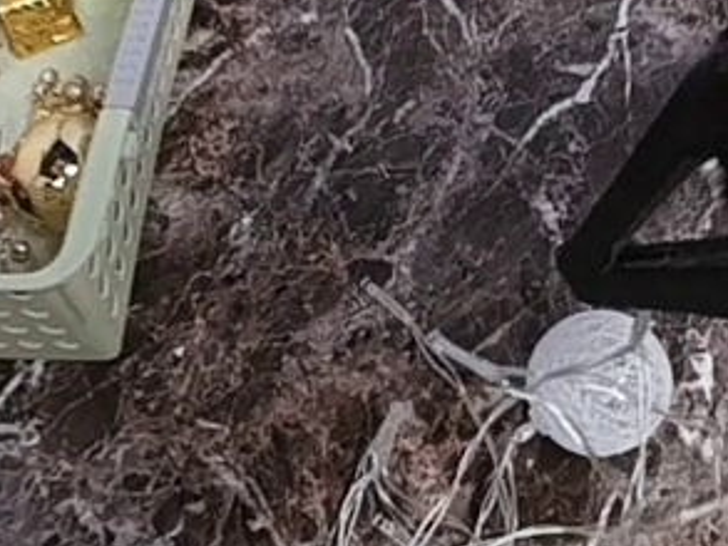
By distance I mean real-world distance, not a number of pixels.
[INFO] est. distance pixel (443, 447) to pixel (458, 395): 2.1 centimeters
[INFO] pixel (157, 112) distance from pixel (38, 217): 6.8 centimeters
[INFO] farther target (pixel (38, 217), pixel (632, 45)): pixel (632, 45)
